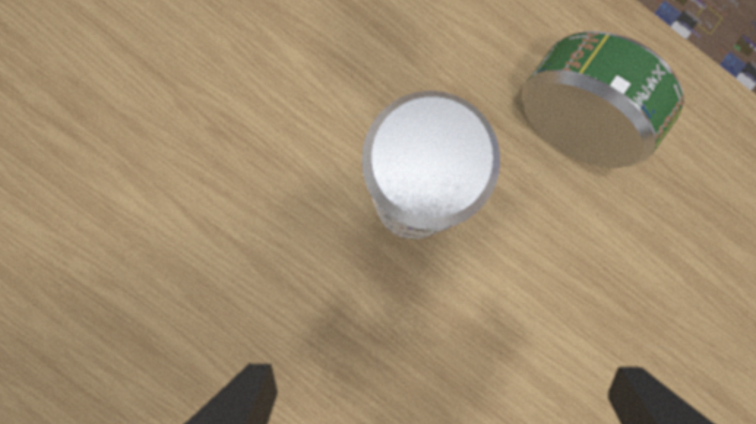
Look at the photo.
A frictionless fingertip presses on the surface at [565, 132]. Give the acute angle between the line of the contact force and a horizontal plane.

approx. 0 degrees

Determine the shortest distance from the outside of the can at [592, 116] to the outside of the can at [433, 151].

approx. 2.6 in

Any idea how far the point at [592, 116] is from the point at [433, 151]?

approx. 5.0 in

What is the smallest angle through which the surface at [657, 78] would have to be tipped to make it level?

approx. 12 degrees

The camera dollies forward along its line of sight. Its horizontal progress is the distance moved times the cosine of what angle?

approx. 84 degrees

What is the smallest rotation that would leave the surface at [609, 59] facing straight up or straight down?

approx. 23 degrees

